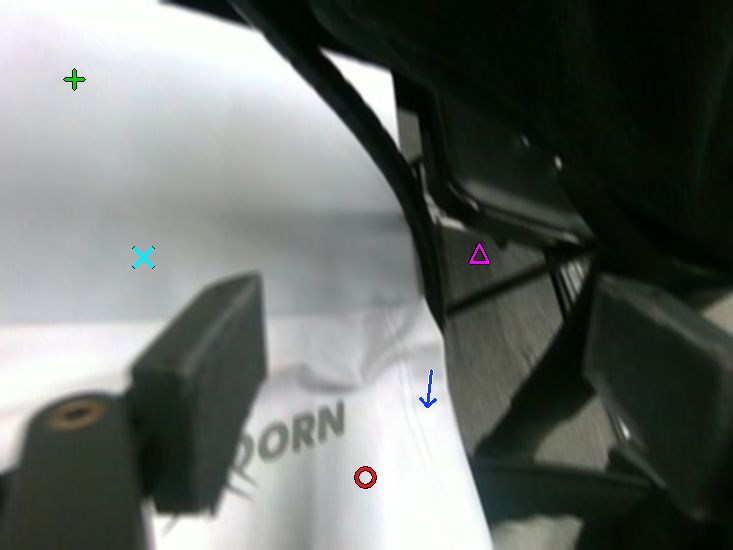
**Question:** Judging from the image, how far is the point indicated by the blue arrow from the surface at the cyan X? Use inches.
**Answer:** approximately 4.0 in

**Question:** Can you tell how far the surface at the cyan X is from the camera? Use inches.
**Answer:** approximately 6.3 in

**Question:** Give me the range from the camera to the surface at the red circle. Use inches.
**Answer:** approximately 5.5 in

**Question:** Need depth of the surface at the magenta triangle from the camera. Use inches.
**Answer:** approximately 47.9 in

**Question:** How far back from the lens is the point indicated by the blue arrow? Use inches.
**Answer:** approximately 6.1 in

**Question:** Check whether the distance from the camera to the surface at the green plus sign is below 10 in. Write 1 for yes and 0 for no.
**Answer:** 1

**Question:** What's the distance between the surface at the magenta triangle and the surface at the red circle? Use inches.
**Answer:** approximately 44.0 in

